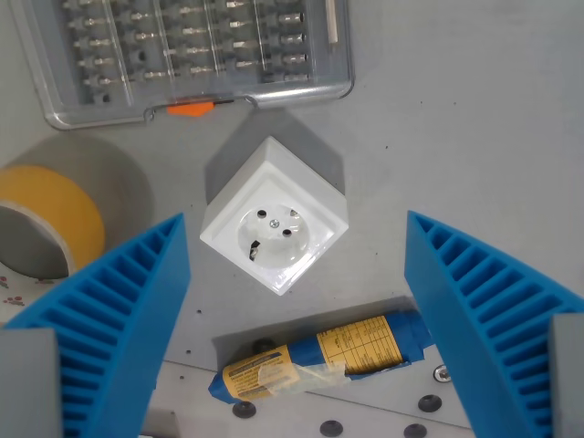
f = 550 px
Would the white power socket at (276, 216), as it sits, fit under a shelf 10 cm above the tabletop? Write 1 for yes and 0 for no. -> 1
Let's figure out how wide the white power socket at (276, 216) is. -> About 7.0 cm across.
